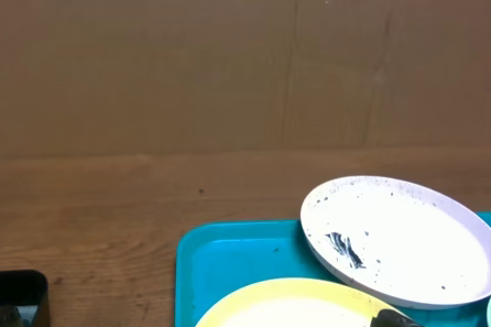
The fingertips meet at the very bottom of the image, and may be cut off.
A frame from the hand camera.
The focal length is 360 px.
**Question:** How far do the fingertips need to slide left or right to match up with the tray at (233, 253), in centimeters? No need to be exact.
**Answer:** 4 right

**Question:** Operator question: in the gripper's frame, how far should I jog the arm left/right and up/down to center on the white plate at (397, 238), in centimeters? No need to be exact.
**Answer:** 21 right, 13 down

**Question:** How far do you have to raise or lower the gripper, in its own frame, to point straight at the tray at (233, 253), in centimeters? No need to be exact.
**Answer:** 14 down

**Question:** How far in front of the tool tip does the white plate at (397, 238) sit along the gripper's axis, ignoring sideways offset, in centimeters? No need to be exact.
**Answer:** 25

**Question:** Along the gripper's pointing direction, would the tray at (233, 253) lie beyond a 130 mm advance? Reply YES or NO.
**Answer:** YES

